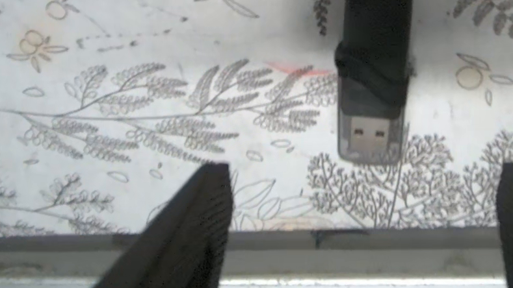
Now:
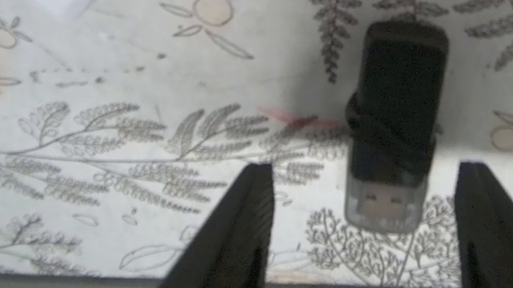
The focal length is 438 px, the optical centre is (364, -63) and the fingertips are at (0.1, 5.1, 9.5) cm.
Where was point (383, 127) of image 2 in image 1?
[365, 67]
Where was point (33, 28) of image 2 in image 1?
[80, 0]
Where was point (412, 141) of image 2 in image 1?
[389, 78]
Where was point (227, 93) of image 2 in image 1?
[238, 49]
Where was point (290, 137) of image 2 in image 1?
[291, 86]
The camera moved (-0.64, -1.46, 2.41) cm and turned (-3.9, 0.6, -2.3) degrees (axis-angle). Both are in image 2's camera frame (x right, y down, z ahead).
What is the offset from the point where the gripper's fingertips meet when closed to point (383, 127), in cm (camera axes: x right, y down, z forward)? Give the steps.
In image 1: (365, 67)
Lens distortion: small
With the camera's turn undone = (365, 67) rotated by (3.9, -0.6, 2.3) degrees = (356, 35)
Parallax in y = 35 - 127 = -92 px
Pixels from centre = 35 - (-63) = 98 px
Depth = (focal length * move down - pixels from centre * move ahead) / parallax = (438 * (-1.46) - 98 * 2.41) / (-92) = (-639.48 - 236.18) / (-92) = -875.66 / (-92) = 9.5 cm
Right of the camera: about 0.4 cm
Down from the camera: about 3.9 cm
From the fingertips = (right, down, depth) - fingertips = (0.4, 3.9, 9.5) - (0.1, 5.1, 9.5) = (0.3, -1.2, 0.0) cm
Between the fingers? maybe
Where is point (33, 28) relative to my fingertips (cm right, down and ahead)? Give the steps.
In image 1: (80, 0)
Lens distortion: small
With the camera's turn undone = (80, 0) rotated by (3.9, -0.6, 2.3) degrees = (74, -41)
Parallax in y = -41 - 28 = -69 px
Pixels from centre = -41 - (-63) = 22 px
Depth = (focal length * move down - pixels from centre * move ahead) / parallax = (438 * (-1.46) - 22 * 2.41) / (-69) = (-639.48 - 53.02) / (-69) = -692.5 / (-69) = 10.0 cm
Right of the camera: about -7.6 cm
Down from the camera: about 1.9 cm
From the fingertips = (right, down, depth) - fingertips = (-7.6, 1.9, 10.0) - (0.1, 5.1, 9.5) = (-7.7, -3.2, 0.5) cm
Between the fingers? no
